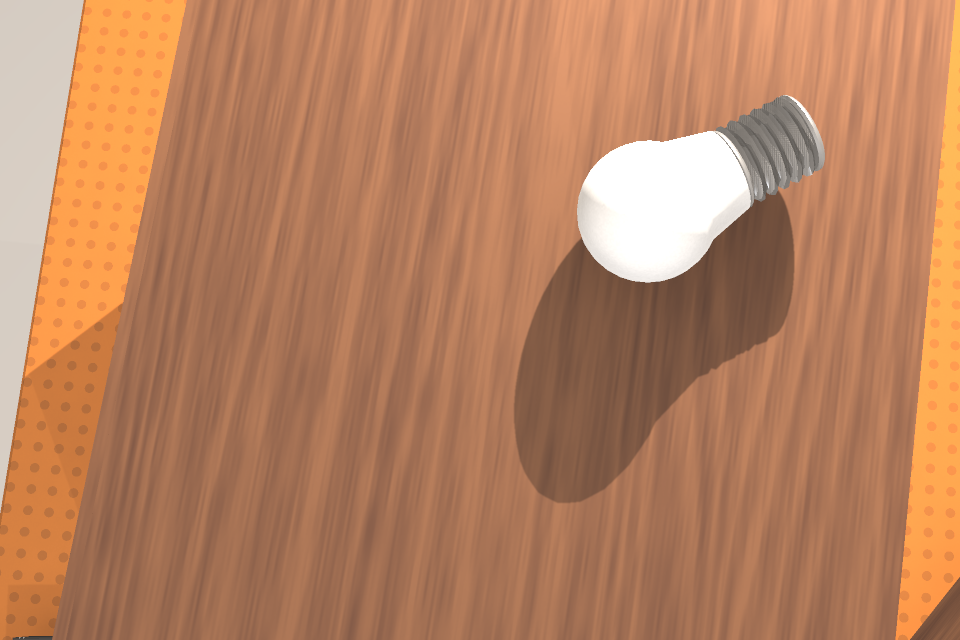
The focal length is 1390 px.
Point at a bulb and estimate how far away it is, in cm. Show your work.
Pixel: (691, 189)
Edges: (591, 254), (795, 99)
Size in the image = sqrt((795 - 591)^2 + (254 - 99)^2) = 256 px
Physical size ≈ 7.6 cm
Distance from the camera = focal length * physical size / size in the image = 1390 * 7.6 / 256 = 41.3 cm
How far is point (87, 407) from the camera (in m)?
0.737
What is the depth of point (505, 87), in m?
0.442
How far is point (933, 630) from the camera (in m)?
0.686
